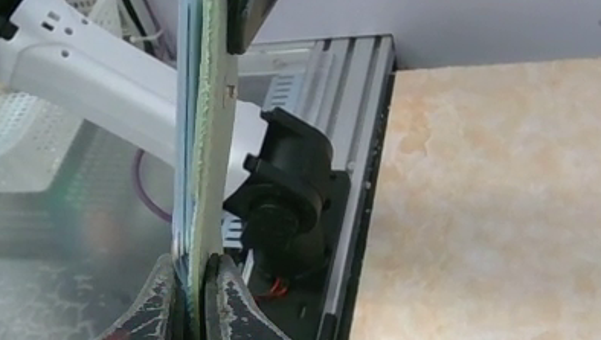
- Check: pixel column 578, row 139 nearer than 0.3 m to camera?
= No.
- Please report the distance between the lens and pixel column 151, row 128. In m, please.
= 0.461
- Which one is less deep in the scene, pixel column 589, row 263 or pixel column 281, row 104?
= pixel column 589, row 263
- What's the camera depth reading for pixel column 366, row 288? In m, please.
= 0.564
